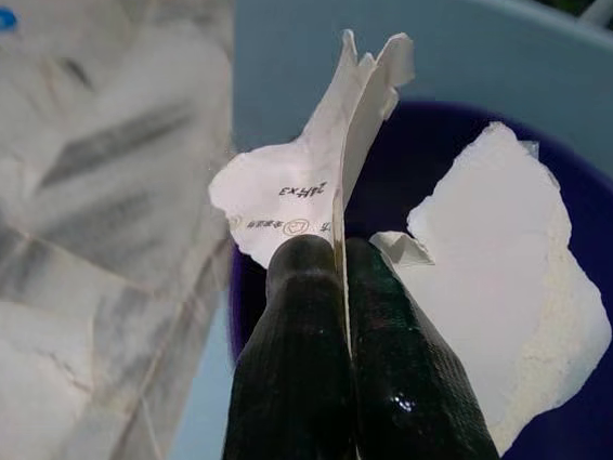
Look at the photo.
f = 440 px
From the viewpoint of this photo, the surface at <29, 193> is 34.4 inches away.
Between the surface at <61, 277> and the surface at <296, 309>, the greater distance from the camera belongs to the surface at <61, 277>.
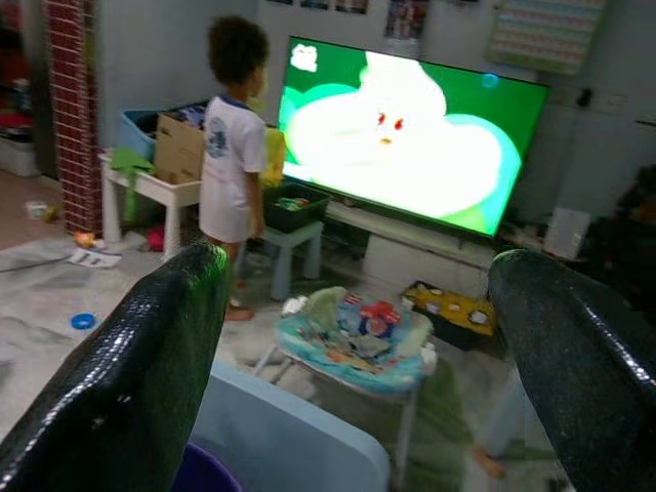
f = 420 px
From the viewpoint of this photo, the surface at <362, 315> is 57.0 inches away.
Between the surface at <233, 415> and the surface at <176, 277>, the greater distance from the camera belongs to the surface at <233, 415>.
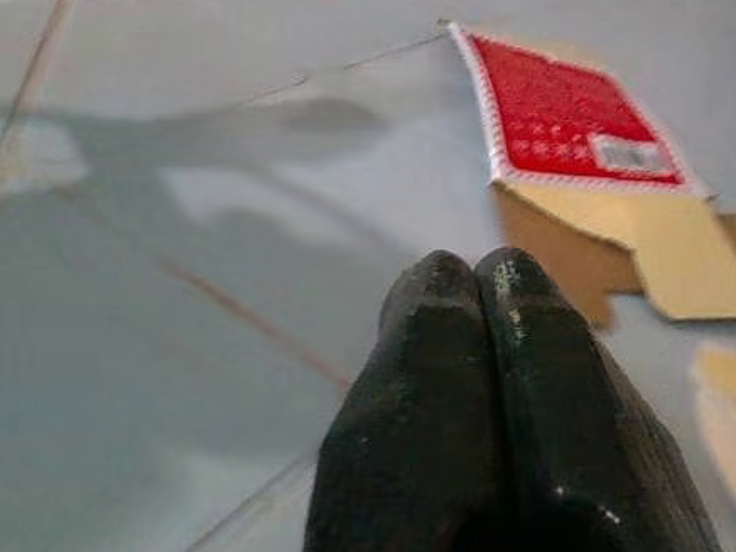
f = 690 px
From the viewpoint of this photo, the surface at <713, 154> is 10.4 inches away.
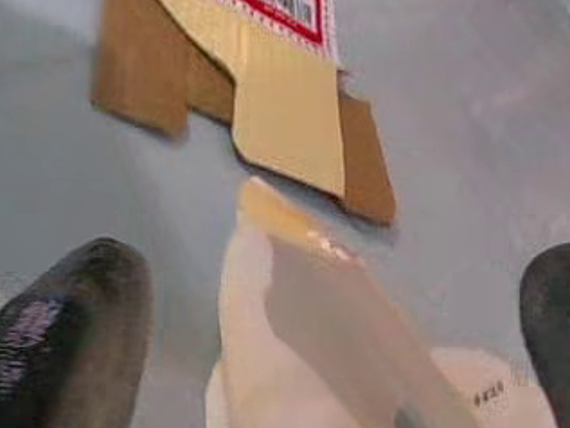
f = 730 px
From the viewpoint of this photo, the surface at <482, 213> is 11.6 inches away.
